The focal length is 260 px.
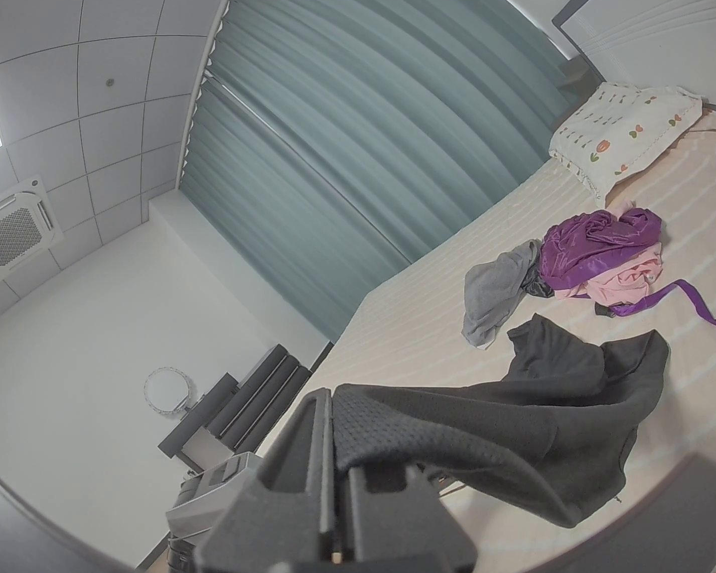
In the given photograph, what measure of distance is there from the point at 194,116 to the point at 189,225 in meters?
1.288

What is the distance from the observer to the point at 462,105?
1269 millimetres

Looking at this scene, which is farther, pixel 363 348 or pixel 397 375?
pixel 363 348

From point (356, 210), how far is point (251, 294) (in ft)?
5.513

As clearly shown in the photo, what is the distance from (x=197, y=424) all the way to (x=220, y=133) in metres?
2.801

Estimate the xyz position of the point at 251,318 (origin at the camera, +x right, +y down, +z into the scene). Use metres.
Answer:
(-1.212, 0.387, 2.829)

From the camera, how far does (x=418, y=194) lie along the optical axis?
1.716 metres

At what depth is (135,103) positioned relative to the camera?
1337 mm

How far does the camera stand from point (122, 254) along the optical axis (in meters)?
2.363

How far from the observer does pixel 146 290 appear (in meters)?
2.426

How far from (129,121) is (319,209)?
1901 millimetres

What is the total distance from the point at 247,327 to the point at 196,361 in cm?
71.9

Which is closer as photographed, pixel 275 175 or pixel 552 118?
pixel 552 118

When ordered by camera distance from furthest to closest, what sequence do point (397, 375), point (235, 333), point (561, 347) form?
point (235, 333) → point (397, 375) → point (561, 347)

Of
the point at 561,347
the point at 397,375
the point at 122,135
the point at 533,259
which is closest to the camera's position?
the point at 561,347

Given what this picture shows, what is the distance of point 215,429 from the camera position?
2109mm

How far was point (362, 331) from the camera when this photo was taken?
1459 millimetres

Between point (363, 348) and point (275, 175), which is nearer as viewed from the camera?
point (363, 348)

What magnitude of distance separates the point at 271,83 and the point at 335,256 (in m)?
1.568

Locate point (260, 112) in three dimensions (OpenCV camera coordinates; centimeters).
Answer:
(-78.4, -142.5, 174.8)

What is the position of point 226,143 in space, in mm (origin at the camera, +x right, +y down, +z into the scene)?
(-1258, -1367, 2066)

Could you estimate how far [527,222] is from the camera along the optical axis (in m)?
0.863

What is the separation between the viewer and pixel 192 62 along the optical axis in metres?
1.482
